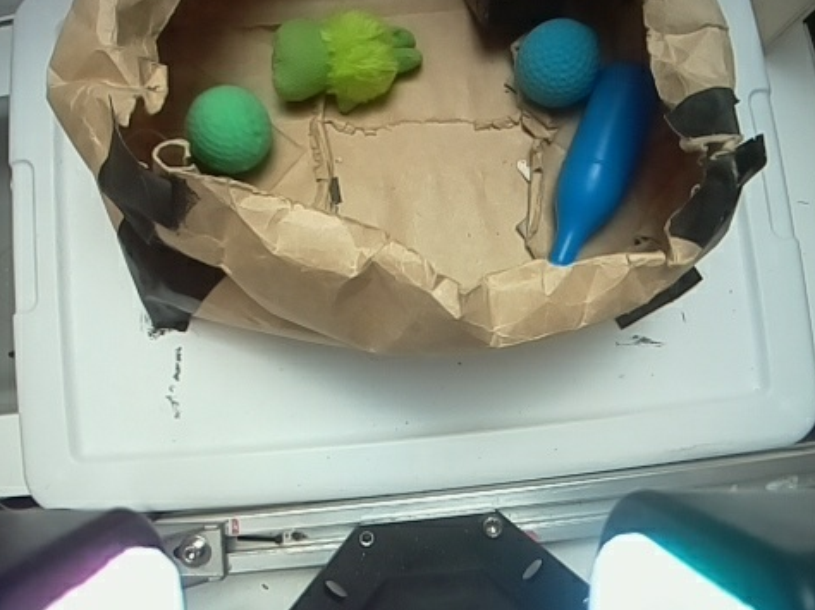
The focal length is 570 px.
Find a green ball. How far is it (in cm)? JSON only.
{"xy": [229, 129], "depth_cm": 27.2}
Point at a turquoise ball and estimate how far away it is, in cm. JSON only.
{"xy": [557, 62], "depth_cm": 26.5}
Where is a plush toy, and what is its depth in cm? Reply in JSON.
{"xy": [344, 59], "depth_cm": 26.9}
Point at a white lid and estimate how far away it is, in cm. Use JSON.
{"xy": [411, 404], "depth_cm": 28.0}
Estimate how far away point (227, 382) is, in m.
0.28
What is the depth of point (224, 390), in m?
0.28
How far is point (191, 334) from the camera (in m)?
0.29
